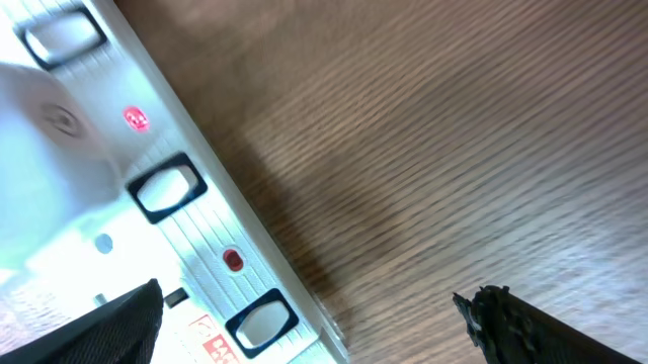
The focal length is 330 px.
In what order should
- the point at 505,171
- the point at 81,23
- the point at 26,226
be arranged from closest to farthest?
the point at 26,226, the point at 81,23, the point at 505,171

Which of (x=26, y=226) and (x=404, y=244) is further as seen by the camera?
(x=404, y=244)

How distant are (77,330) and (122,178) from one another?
40 millimetres

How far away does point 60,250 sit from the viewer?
104 mm

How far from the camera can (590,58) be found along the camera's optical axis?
11.3 centimetres

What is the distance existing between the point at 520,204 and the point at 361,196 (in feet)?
0.195

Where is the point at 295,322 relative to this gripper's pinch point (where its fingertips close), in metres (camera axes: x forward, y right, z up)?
(0.017, -0.009, -0.013)

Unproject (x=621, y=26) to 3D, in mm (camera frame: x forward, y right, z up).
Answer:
(112, 103, 53)

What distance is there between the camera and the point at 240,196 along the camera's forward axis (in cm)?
12.0

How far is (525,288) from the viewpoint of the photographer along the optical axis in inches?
4.97

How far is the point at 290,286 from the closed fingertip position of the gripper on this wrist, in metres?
0.023

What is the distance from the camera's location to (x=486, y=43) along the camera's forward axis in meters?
0.114

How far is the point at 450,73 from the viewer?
0.116 m

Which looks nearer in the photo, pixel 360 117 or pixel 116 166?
pixel 116 166

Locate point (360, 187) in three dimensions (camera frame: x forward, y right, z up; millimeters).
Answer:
(123, 15, -2)

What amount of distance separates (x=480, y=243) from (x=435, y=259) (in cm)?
1.8

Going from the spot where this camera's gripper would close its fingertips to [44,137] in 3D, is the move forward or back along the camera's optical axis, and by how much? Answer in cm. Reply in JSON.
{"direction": "back", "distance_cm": 2.3}

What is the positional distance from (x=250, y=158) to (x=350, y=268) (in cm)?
5.7

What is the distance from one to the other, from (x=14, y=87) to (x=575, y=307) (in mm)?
190

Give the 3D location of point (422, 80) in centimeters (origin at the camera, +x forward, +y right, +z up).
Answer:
(11.7, 3.6, 3.6)

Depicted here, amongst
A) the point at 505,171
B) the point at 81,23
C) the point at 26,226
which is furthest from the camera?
the point at 505,171

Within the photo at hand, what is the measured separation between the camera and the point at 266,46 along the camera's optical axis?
117 mm

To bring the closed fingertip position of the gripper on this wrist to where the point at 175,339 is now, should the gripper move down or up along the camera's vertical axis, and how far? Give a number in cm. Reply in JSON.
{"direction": "down", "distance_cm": 1.7}

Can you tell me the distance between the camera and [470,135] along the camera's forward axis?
119 millimetres

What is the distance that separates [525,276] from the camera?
12.5cm

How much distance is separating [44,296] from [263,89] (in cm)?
10.3
